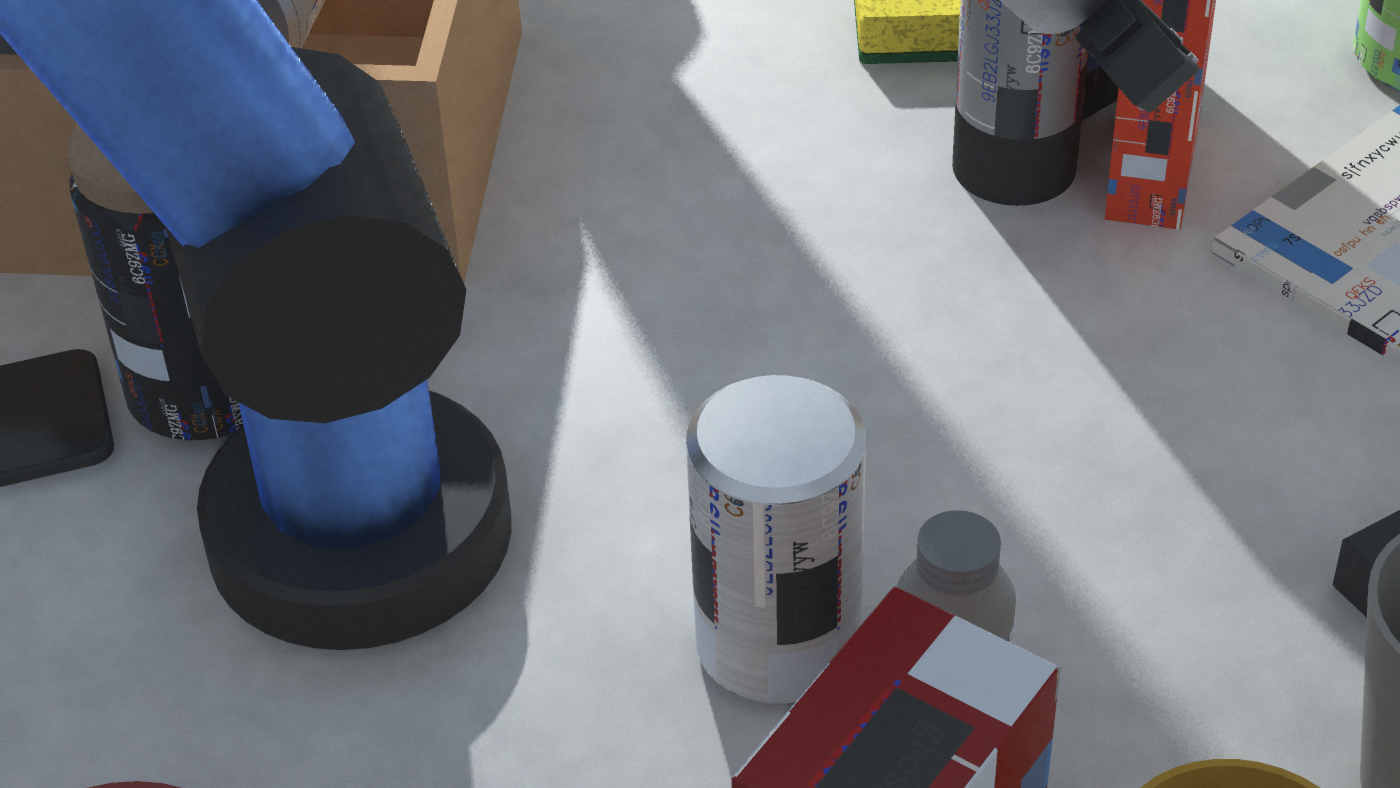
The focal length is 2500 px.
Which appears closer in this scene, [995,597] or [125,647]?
[995,597]

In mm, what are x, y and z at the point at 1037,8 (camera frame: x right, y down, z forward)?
(124, -142, 920)

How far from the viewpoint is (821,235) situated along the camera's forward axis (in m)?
1.176

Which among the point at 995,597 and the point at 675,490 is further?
the point at 675,490

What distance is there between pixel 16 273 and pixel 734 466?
440 millimetres

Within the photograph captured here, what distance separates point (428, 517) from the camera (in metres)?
1.006

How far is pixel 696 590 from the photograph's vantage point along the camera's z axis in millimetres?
960

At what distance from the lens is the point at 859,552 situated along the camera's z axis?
942mm

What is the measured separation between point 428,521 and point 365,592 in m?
0.042

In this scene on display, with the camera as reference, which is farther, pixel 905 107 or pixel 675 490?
pixel 905 107

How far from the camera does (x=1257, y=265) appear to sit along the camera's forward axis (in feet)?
3.740

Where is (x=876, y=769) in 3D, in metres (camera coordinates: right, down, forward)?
(0.053, 0.113, 0.752)

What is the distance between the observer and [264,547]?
997 millimetres

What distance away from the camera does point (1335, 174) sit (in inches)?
46.57

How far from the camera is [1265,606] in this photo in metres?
1.005

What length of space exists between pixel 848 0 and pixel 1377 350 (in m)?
0.355

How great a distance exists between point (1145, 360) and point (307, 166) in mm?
416
